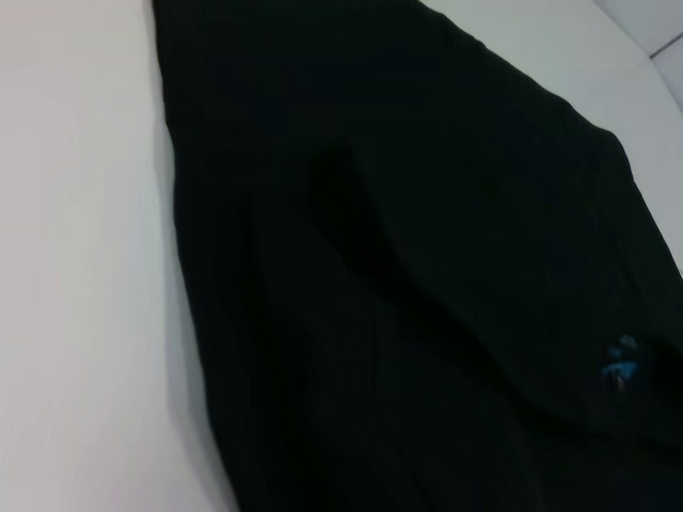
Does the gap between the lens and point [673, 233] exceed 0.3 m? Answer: Yes.
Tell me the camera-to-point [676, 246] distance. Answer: 0.636 m from the camera.
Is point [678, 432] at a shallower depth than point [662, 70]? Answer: Yes.
